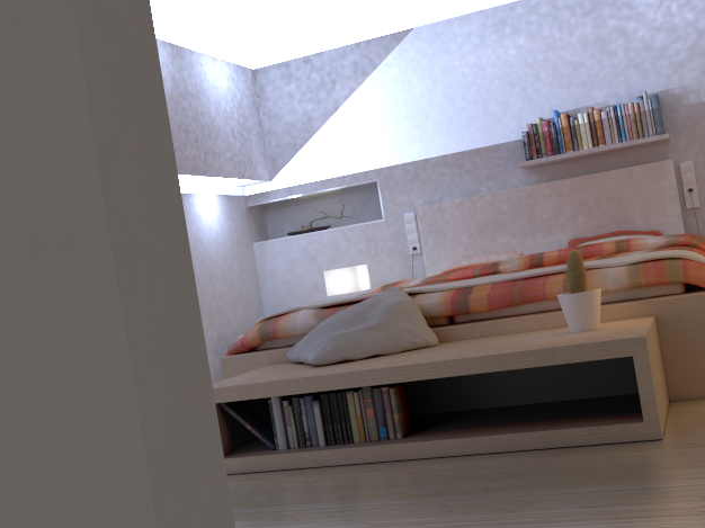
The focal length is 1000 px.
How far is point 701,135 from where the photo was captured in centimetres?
636

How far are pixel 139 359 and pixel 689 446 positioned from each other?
78.3 inches

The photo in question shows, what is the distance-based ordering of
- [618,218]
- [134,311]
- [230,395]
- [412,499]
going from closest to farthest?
[134,311], [412,499], [230,395], [618,218]

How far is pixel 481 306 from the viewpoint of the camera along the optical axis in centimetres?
385

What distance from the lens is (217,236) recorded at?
6830 mm

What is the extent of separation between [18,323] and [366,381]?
2000mm

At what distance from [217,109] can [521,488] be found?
14.8 ft

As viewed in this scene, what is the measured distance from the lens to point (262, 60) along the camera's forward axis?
7.27 m

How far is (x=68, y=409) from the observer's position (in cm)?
131

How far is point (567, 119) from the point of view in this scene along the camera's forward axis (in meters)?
6.41

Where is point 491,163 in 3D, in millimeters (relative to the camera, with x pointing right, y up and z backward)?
(923, 669, -6780)

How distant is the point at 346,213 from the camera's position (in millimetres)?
7439

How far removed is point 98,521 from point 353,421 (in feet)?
6.82

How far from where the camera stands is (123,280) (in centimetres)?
130

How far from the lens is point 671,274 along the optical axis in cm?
364

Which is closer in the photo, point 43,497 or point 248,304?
point 43,497

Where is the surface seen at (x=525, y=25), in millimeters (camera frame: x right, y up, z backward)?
(1124, 1561, -6669)

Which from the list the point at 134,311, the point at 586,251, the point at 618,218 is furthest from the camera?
the point at 618,218

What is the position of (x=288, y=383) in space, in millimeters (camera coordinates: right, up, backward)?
(-214, -400, -3334)

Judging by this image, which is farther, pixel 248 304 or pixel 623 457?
pixel 248 304

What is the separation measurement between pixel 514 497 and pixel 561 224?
4.19m

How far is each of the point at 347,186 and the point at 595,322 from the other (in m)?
3.89

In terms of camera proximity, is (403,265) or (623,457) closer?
(623,457)
